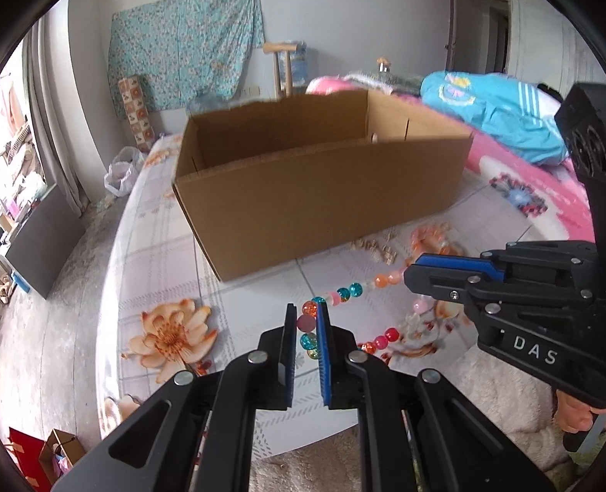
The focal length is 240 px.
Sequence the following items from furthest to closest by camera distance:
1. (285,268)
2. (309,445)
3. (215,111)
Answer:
1. (215,111)
2. (285,268)
3. (309,445)

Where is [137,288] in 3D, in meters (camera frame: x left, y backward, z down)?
(0.184, -0.213, 0.045)

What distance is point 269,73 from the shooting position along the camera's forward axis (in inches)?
65.43

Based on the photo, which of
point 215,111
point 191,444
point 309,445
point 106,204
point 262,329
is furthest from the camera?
point 106,204

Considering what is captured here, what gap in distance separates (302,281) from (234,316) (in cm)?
7.1

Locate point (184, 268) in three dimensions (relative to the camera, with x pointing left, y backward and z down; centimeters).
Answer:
(12.9, -23.3, 2.3)

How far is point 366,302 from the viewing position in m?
0.20

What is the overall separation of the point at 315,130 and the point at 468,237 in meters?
0.29

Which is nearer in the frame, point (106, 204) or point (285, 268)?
point (285, 268)

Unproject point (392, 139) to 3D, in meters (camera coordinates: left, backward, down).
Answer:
(-0.074, -0.173, -0.089)

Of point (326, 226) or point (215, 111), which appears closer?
point (326, 226)

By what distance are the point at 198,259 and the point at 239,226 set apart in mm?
90

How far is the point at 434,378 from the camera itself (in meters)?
0.06

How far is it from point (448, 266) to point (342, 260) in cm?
12.9

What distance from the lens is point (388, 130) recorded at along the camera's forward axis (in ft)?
1.11

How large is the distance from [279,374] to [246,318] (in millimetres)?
131

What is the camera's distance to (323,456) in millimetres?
117

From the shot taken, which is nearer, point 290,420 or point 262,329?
point 290,420

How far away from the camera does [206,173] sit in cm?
14.0

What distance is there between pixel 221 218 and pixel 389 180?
0.504 ft

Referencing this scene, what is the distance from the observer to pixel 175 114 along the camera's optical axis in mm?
1607

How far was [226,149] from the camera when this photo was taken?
1.113ft

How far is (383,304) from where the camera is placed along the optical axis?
0.647 feet
